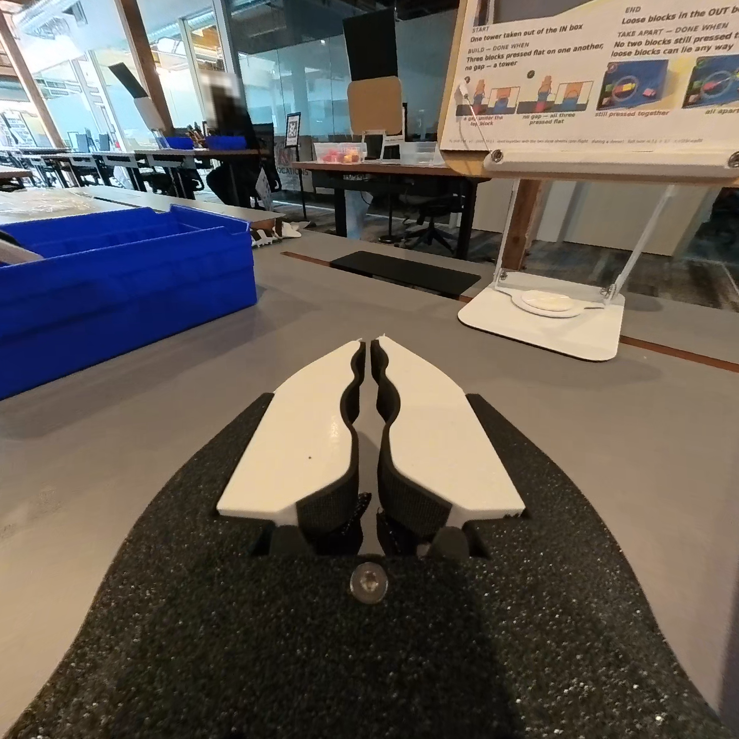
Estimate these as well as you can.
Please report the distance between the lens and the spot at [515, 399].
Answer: 0.27 meters
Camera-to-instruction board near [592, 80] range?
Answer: 0.29 meters
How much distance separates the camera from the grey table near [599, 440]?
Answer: 0.23 meters
